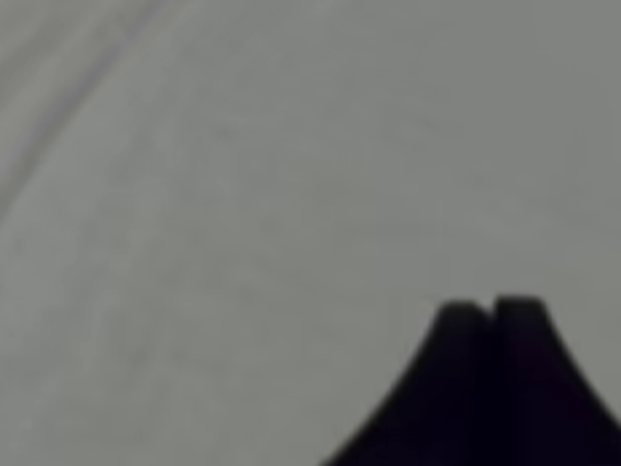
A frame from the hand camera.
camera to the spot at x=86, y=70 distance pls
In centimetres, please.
36.6
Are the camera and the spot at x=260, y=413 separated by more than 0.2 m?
Yes
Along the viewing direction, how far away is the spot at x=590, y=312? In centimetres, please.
32.4
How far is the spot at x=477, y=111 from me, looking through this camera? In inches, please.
14.7
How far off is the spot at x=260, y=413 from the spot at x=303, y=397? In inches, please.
0.5
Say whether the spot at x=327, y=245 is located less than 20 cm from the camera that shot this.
No
